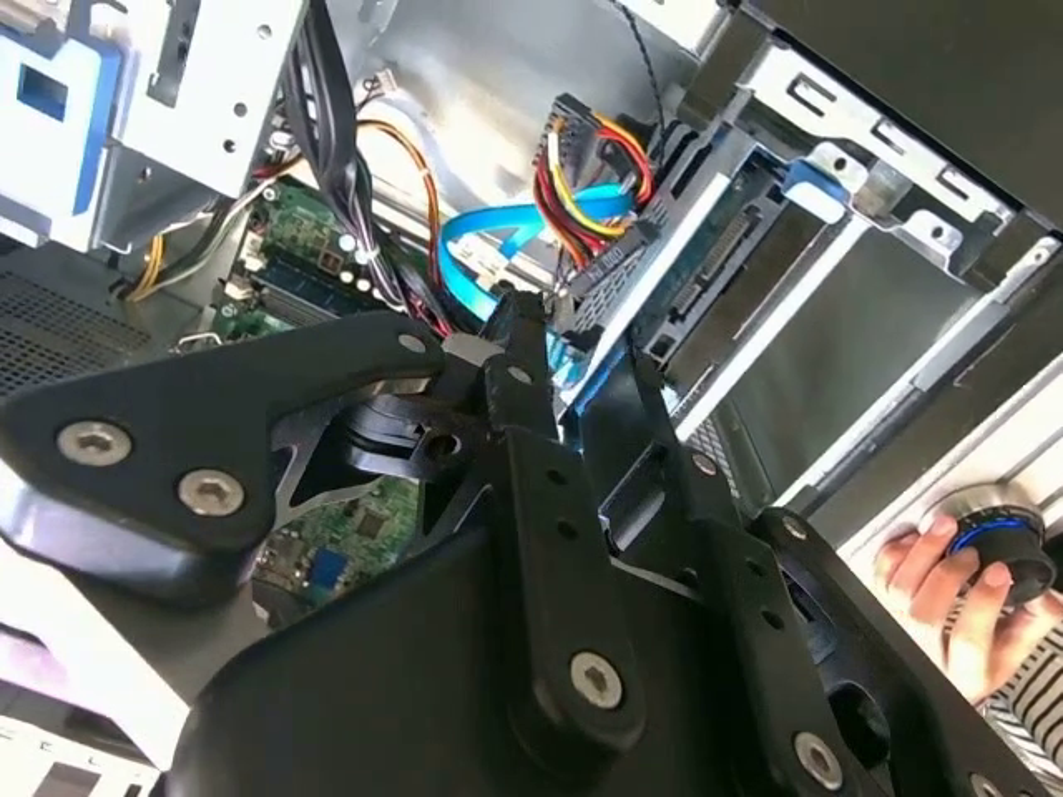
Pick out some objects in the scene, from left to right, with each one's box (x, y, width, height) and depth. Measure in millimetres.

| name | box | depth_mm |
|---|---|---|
| metal drive bracket | [115, 0, 191, 196] | 165 |
| green circuit board | [213, 304, 79, 38] | 358 |
| green circuit board | [259, 183, 100, 93] | 332 |
| green circuit board | [287, 477, 132, 109] | 438 |
| blue flat cable | [438, 184, 195, 136] | 238 |
| metal drive bracket | [741, 43, 274, 186] | 156 |

